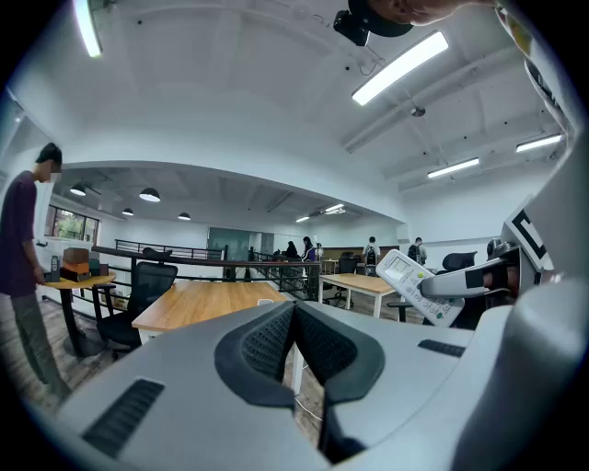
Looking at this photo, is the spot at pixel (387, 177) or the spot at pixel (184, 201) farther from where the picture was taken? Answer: the spot at pixel (184, 201)
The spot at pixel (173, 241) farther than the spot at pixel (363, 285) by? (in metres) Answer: 3.71 meters
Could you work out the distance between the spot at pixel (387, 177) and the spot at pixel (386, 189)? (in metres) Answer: 0.52 meters
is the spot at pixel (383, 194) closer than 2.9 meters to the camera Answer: no
